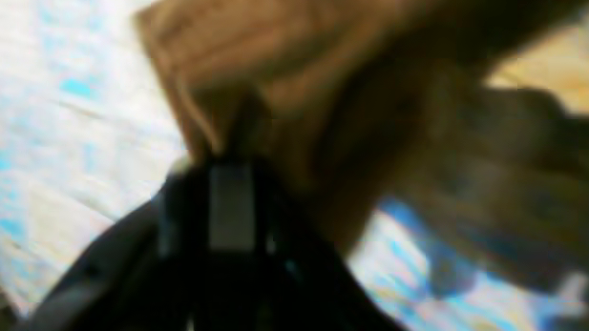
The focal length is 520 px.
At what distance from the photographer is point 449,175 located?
0.677 feet

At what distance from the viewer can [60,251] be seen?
1.499ft

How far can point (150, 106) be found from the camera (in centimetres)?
30.8

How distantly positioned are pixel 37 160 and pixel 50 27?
5.31 inches

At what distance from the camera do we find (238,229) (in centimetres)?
9.2

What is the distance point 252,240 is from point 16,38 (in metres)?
0.39

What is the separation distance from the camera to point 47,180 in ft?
1.43

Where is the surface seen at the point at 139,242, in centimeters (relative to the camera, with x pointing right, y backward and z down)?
(-2.7, -8.8, 1.4)

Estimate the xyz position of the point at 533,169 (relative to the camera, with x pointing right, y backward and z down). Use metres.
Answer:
(0.079, -0.187, 0.002)

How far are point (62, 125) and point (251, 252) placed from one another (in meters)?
0.35

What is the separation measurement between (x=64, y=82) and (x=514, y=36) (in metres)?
0.30

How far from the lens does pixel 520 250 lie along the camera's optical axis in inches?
7.79

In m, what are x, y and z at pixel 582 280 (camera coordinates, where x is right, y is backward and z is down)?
(0.097, -0.188, 0.040)

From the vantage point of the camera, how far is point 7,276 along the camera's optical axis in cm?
59.8

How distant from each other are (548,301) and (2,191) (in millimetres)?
516

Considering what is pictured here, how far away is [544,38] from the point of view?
16.8cm

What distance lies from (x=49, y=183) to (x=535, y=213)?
38.4 cm

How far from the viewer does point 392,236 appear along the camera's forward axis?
230 mm
